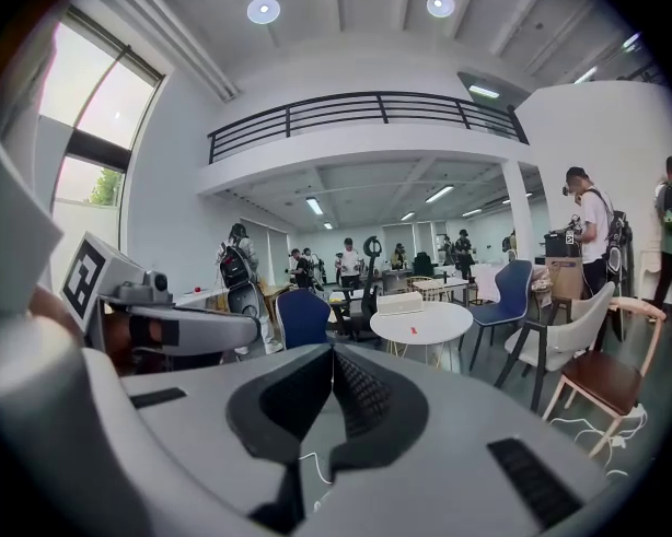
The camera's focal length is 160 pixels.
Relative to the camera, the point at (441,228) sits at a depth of 490.2 cm.
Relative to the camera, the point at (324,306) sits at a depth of 118.2 cm.
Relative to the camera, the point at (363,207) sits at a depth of 486.8 cm.
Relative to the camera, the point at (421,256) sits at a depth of 497.2 cm.
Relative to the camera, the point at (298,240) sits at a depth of 532.1 cm.
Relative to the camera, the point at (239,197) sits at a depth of 322.5 cm.
